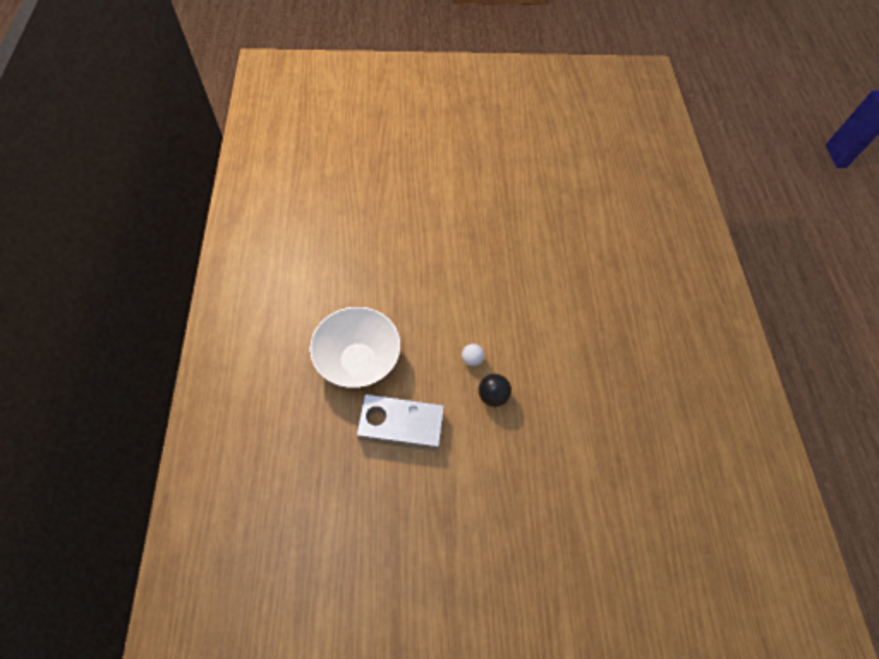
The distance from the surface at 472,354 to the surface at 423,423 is 15 cm.
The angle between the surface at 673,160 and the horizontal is 0 deg.
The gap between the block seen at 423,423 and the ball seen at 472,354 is 9 cm.
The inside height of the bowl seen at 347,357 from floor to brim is 5 cm.
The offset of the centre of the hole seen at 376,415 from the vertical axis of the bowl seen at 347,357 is 12 cm.
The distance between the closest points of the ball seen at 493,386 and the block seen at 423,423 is 6 cm.
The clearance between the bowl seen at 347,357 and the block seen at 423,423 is 2 cm.
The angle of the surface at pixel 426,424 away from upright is 90 deg.
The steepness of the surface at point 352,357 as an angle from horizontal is 1 deg.
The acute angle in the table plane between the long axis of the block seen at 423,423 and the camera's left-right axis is 7 deg.
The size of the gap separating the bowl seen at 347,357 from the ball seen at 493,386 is 14 cm.
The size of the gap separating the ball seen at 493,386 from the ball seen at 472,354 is 3 cm.
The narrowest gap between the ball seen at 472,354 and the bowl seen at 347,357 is 11 cm.
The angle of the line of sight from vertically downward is 28 deg.
